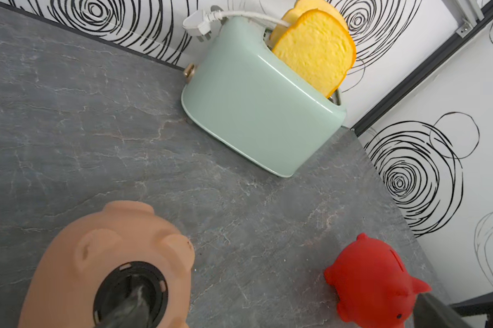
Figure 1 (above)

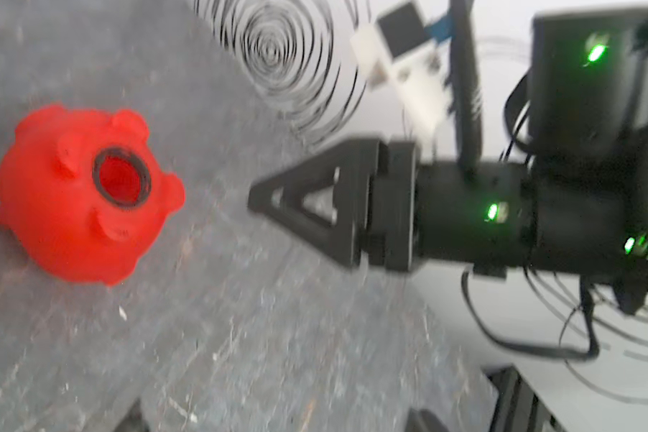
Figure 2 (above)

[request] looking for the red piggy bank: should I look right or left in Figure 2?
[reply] left
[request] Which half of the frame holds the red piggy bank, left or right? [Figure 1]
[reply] right
